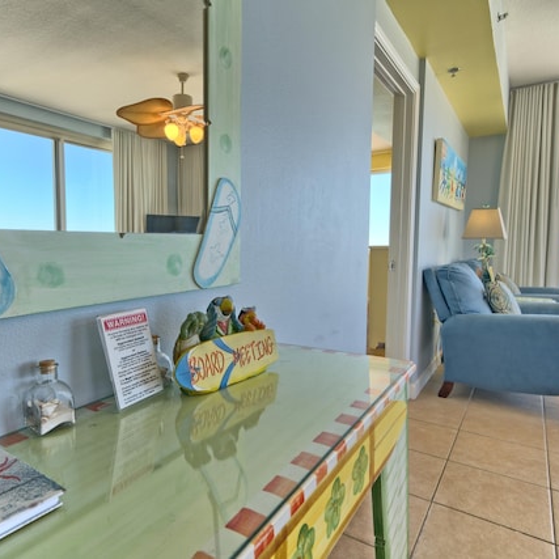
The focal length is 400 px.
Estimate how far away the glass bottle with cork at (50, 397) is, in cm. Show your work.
Opposite edges: (47, 359), (47, 434)
Real size ≈ 11.5 cm
Apparent size = 434 − 359 = 75 px
Depth = focal length × real size / apparent size = 400 × 11.5 / 75 = 61.3 cm
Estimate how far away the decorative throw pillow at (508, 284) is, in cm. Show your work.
Opposite edges: (497, 273), (521, 294)
Real size ≈ 27.9 cm
Apparent size = √((521 − 497)² + (294 − 273)²) = 32 px
Depth = focal length × real size / apparent size = 400 × 27.9 / 32 = 348.8 cm
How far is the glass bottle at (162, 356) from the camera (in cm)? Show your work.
Opposite edges: (155, 334), (171, 383)
Real size ≈ 10.6 cm
Apparent size = √((171 − 155)² + (383 − 334)²) = 52 px
Depth = focal length × real size / apparent size = 400 × 10.6 / 52 = 81.5 cm
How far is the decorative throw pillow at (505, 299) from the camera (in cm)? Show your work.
Opposite edges: (493, 280), (509, 314)
Real size ≈ 26.2 cm
Apparent size = √((509 − 493)² + (314 − 280)²) = 38 px
Depth = focal length × real size / apparent size = 400 × 26.2 / 38 = 275.8 cm
